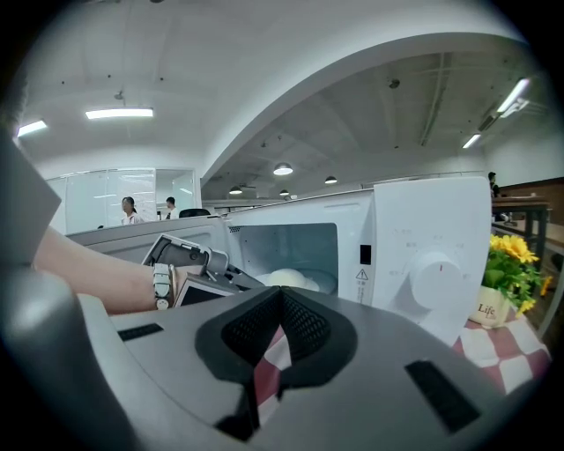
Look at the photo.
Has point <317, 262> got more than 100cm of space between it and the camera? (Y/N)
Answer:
N
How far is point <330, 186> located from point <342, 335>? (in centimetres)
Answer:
602.0cm
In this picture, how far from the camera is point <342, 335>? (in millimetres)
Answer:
47mm
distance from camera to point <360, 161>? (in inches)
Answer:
167.5in
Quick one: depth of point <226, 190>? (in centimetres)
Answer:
492.4cm
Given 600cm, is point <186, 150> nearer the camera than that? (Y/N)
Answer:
Y
